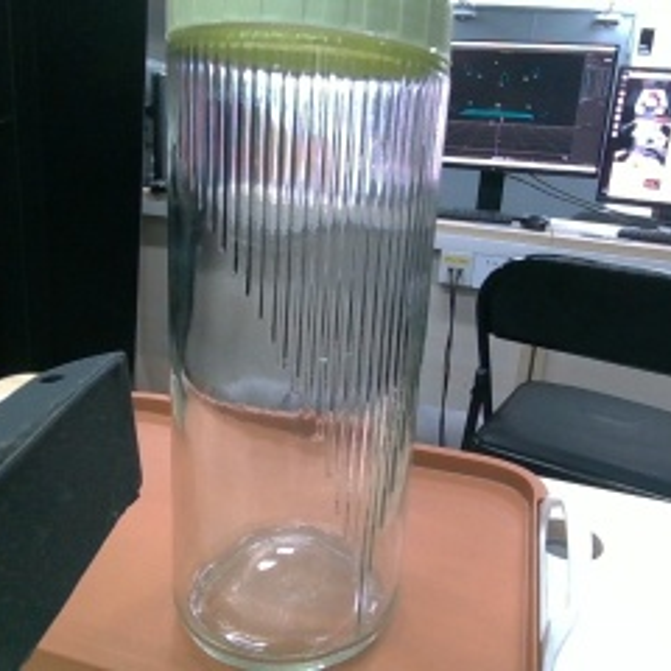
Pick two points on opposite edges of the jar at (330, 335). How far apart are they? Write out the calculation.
Physical size ~ 7.1 cm
Opposite edges: (171, 335), (423, 335)
Apparent size = 423 - 171 = 252 px
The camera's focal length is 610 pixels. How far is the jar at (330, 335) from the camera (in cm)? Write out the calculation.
Depth = focal length * physical size / apparent size = 610 * 7.1 / 252 = 17.2 cm
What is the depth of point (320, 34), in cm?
13.7
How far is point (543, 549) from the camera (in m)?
0.241
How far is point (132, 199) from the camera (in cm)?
137.9
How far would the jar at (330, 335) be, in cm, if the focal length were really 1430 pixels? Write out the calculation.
Depth = focal length * physical size / apparent size = 1430 * 7.1 / 252 = 40.3 cm
